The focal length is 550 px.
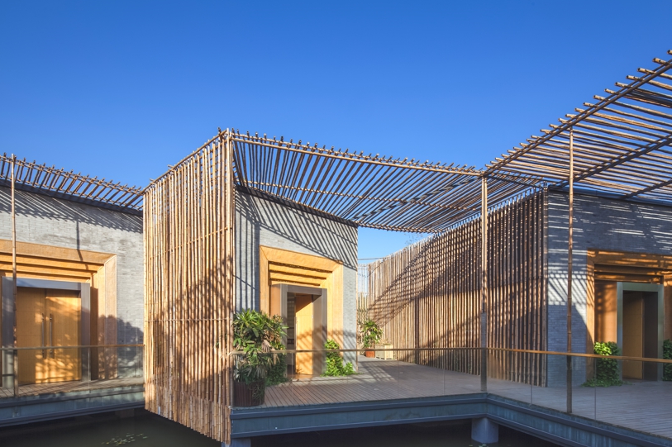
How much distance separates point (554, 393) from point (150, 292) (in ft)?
26.3

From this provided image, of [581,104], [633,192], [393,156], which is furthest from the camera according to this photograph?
[633,192]

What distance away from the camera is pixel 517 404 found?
30.0ft

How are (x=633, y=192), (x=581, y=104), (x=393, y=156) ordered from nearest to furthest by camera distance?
(x=581, y=104)
(x=393, y=156)
(x=633, y=192)

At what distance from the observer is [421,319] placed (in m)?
17.0

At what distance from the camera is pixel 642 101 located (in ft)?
25.9

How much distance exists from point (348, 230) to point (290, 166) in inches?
190

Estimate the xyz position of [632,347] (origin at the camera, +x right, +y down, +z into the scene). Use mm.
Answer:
(7227, 3019, 13339)

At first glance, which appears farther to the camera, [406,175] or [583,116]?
[406,175]

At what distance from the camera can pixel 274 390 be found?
9.73m

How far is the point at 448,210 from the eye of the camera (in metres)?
13.8

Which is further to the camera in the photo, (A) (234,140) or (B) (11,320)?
(B) (11,320)

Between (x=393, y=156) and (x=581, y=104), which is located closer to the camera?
(x=581, y=104)

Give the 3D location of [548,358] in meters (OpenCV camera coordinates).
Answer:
(4.07, 2.58, 10.49)

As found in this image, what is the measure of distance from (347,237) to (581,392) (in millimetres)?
7281

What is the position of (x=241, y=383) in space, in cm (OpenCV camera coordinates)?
(-140, 239, 820)

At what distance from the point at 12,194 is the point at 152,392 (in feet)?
15.2

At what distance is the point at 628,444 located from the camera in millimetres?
6823

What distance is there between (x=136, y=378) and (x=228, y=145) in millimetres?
6658

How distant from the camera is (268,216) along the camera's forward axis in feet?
39.5

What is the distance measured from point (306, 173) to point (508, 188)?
4.57 metres

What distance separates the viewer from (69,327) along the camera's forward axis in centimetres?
1272

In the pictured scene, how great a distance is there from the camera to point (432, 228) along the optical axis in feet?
52.8
